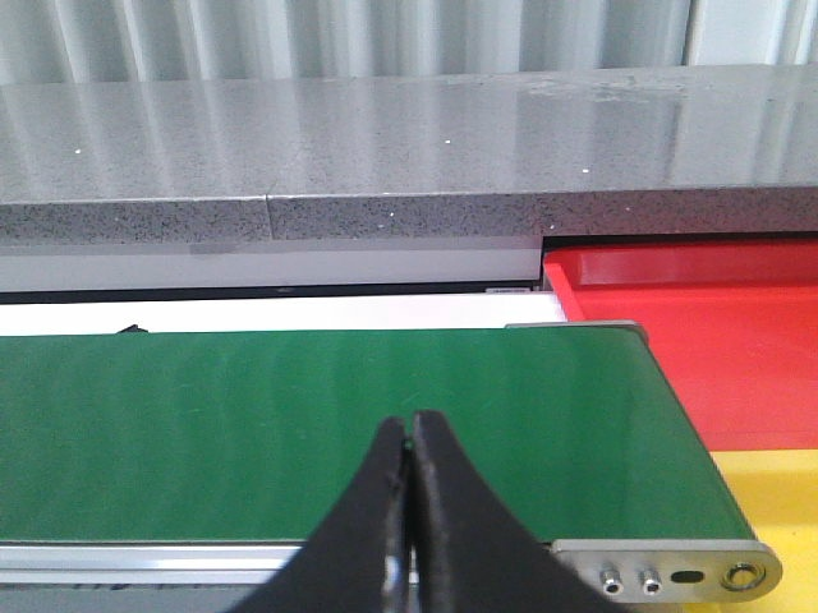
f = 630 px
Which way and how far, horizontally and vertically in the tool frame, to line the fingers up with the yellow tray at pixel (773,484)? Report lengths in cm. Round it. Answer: right 18, then down 13
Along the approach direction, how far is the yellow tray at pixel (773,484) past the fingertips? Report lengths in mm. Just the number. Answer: 161
